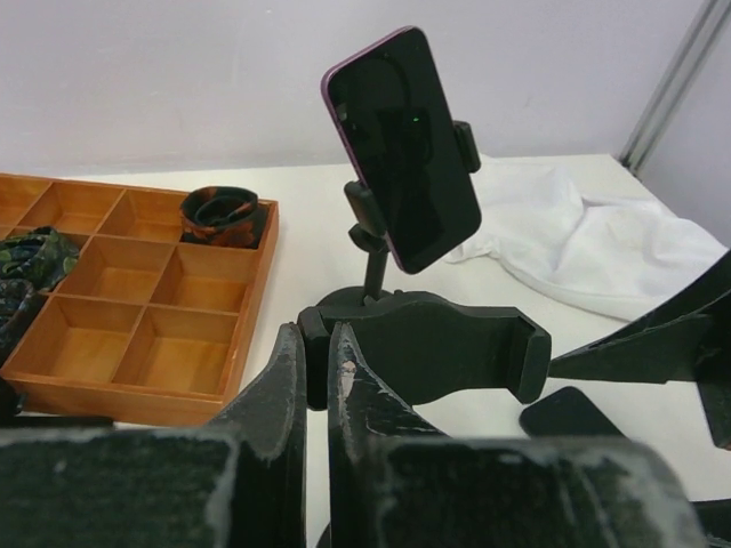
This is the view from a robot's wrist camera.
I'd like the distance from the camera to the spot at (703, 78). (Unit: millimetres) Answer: 720 millimetres.
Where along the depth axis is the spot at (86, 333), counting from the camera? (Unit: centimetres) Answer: 44.0 centimetres.
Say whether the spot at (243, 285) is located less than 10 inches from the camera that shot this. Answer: Nope.
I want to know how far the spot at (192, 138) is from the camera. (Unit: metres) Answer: 0.640 metres.
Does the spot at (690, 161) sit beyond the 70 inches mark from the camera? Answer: Nope.
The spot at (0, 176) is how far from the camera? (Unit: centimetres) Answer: 52.6 centimetres.
